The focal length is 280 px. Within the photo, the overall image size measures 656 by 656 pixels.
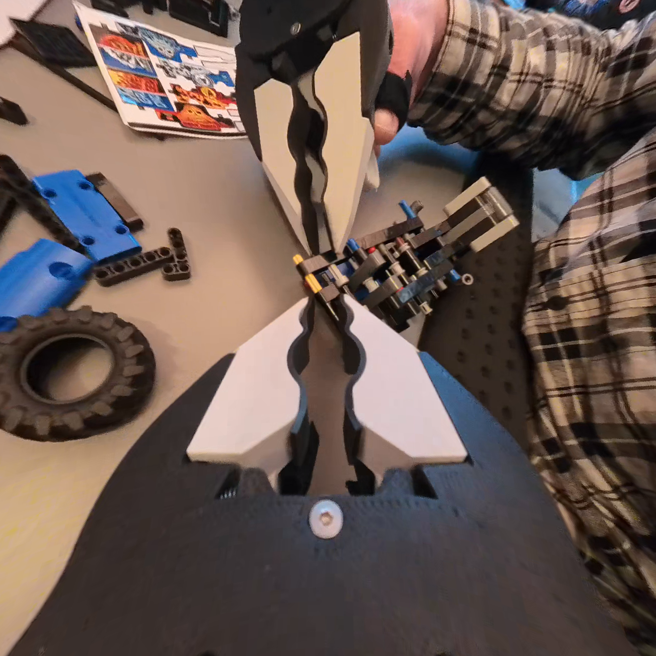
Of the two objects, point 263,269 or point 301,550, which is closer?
point 301,550

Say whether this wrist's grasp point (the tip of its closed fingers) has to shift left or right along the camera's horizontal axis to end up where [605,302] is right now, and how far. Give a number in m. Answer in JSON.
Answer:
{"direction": "right", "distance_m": 0.199}

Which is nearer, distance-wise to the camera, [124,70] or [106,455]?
[106,455]

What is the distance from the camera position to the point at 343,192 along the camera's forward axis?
0.468 ft

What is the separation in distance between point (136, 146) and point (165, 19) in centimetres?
15.1

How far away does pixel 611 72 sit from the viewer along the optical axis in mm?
271

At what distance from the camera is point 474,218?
0.601 ft

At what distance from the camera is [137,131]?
18.6 centimetres

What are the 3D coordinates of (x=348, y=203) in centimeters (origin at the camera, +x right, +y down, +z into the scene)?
(1.1, -6.5, 14.4)

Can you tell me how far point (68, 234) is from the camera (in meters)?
0.141

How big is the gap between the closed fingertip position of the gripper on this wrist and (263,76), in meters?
0.133

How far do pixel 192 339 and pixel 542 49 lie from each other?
385mm

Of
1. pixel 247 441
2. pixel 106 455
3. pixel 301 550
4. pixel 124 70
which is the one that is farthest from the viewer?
pixel 124 70

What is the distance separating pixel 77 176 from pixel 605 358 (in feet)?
1.153

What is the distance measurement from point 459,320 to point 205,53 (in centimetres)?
31.5

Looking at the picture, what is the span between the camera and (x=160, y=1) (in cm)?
23.1

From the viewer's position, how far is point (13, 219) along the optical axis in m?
0.140

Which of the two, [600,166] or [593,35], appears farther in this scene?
[600,166]

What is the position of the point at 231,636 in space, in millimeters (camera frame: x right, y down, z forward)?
(-13, 42, 37)

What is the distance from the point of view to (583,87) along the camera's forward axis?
27.5cm

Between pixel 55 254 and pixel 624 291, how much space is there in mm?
338

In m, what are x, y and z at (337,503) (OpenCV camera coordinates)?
(0.002, 0.033, 0.051)

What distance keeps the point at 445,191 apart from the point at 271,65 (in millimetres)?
235

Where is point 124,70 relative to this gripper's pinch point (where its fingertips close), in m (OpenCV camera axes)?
(-0.143, -0.165, 0.042)

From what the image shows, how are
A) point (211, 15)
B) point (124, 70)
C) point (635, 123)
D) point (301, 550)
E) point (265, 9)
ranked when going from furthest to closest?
point (635, 123) → point (211, 15) → point (124, 70) → point (265, 9) → point (301, 550)

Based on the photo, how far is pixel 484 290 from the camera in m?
0.249

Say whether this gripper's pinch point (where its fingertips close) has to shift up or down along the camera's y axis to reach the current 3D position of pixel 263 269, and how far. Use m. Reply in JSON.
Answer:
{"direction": "up", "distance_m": 0.025}
